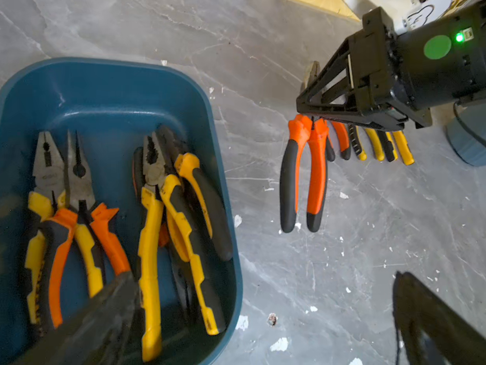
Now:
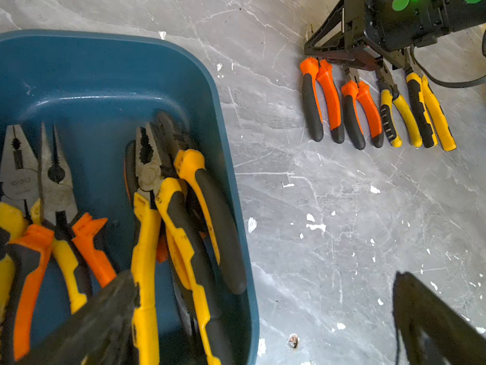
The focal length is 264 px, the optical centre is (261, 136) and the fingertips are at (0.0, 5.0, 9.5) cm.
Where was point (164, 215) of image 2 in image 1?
[167, 203]
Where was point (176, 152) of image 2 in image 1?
[176, 156]
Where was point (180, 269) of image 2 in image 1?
[179, 246]
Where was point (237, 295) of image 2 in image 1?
[226, 262]
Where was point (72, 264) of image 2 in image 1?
[90, 243]
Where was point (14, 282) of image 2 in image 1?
[47, 251]
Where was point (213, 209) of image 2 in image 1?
[207, 198]
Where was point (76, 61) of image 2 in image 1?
[96, 82]
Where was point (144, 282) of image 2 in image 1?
[149, 258]
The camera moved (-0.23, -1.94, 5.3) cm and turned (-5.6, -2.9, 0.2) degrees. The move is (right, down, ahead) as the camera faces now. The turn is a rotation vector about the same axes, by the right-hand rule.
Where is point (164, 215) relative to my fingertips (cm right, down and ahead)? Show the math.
Same point in image 1: (167, 203)
Lens distortion: small
Without the rotation = (167, 203) rotated by (5.6, 2.9, -0.2) degrees = (184, 176)
Disparity in y = 176 - 215 = -39 px
Pixels from centre = 176 - 136 = 40 px
Depth = (focal length * move down - pixels from centre * move ahead) / disparity = (264 * (-1.94) - 40 * 5.3) / (-39) = (-512.16 - 212) / (-39) = -724.16 / (-39) = 18.6 cm
Right of the camera ≈ -6.9 cm
Down from the camera ≈ 5.2 cm
Offset = (right, down, depth) - fingertips = (-6.9, 5.2, 18.6) - (0.0, 5.0, 9.5) = (-6.9, 0.2, 9.1) cm
Is that point where the fingertips would close? no
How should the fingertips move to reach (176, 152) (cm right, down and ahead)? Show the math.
Same point in image 1: (176, 156)
Lens distortion: small
Without the rotation = (176, 156) rotated by (5.6, 2.9, -0.2) degrees = (191, 130)
Disparity in y = 130 - 152 = -22 px
Pixels from centre = 130 - 136 = -6 px
Depth = (focal length * move down - pixels from centre * move ahead) / disparity = (264 * (-1.94) - (-6) * 5.3) / (-22) = (-512.16 - (-31.8)) / (-22) = -480.36 / (-22) = 21.8 cm
Right of the camera = (x - centre x) * depth / focal length = (176 - 261) * 21.8 / 264 = -7.0 cm
Down from the camera = (y - centre y) * depth / focal length = (152 - 136) * 21.8 / 264 = 1.3 cm
Offset = (right, down, depth) - fingertips = (-7.0, 1.3, 21.8) - (0.0, 5.0, 9.5) = (-7.0, -3.7, 12.3) cm
Is that point where the fingertips would close? no
